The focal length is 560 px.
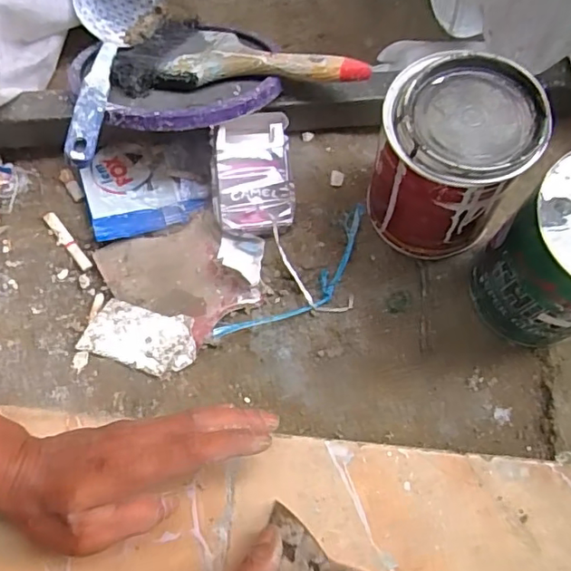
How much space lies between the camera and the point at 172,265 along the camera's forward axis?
0.464 m

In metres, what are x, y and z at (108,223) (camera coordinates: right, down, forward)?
(-0.147, -0.051, 0.463)

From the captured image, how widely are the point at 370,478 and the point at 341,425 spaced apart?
0.043 m

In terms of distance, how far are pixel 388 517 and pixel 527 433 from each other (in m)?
0.128

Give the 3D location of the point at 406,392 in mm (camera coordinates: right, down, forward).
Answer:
(95, 84, 436)

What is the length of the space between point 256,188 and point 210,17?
0.731 feet

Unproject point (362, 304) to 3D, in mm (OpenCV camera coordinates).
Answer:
(64, 16, 458)

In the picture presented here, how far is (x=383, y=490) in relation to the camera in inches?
15.67

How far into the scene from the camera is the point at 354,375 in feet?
1.439

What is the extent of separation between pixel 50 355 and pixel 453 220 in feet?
1.059

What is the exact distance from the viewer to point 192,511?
0.389m

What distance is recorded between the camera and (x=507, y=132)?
0.358 metres

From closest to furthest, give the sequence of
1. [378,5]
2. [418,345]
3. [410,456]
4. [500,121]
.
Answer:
[500,121] < [410,456] < [418,345] < [378,5]

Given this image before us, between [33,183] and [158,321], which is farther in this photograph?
[33,183]

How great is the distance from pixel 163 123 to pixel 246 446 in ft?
0.803

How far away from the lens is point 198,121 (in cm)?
42.5

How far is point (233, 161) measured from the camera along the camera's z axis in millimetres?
475

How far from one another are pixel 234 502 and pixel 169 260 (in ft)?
0.649

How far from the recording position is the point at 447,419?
431 millimetres

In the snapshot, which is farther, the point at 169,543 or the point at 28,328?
the point at 28,328

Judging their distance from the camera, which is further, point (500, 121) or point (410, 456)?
point (410, 456)

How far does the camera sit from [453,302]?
46.0cm

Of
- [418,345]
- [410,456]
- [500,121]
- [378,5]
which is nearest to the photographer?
[500,121]
